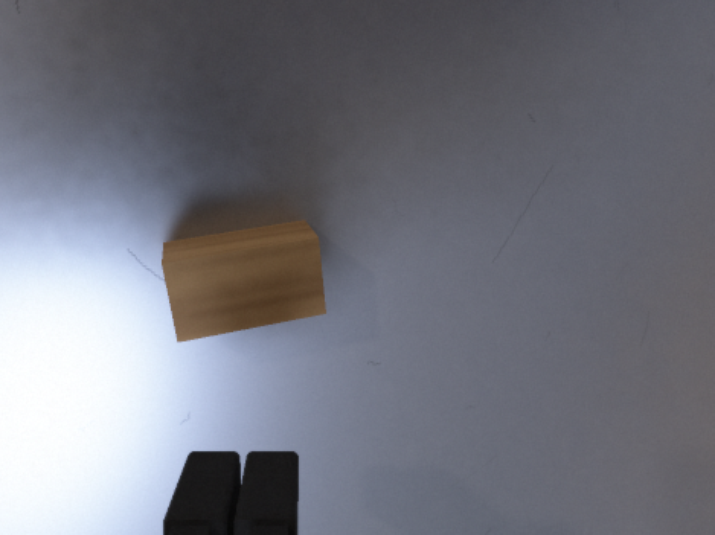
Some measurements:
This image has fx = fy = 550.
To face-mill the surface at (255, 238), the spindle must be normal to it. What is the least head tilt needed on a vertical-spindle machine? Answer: 90 deg.
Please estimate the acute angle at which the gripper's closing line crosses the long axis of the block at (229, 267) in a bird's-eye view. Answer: 7 deg.
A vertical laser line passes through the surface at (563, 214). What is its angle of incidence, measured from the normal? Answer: 0 deg.
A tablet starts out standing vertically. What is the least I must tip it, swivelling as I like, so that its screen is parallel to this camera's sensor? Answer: 63 deg.
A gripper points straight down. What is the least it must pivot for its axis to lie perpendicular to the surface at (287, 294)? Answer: 0 deg.
